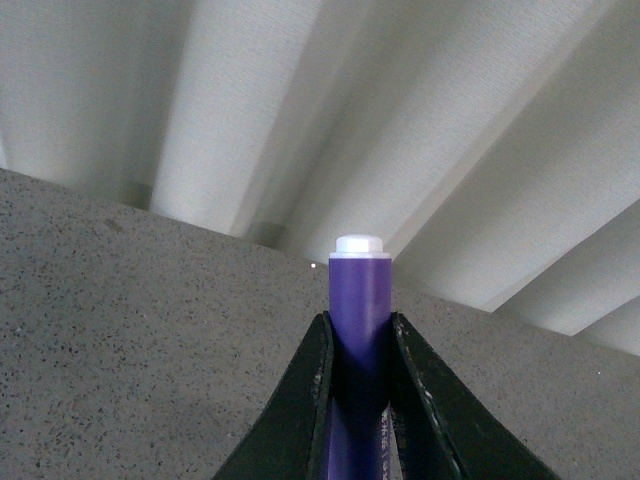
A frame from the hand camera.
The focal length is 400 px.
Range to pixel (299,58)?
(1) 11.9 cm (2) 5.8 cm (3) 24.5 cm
(3)

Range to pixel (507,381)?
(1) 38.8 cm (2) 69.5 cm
(1)

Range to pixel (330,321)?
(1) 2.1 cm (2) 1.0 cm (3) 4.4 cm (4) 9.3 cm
(4)

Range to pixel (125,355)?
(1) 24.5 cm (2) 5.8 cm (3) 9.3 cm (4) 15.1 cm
(1)

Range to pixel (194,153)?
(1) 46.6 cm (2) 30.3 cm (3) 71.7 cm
(2)

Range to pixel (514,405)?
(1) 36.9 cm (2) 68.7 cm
(1)

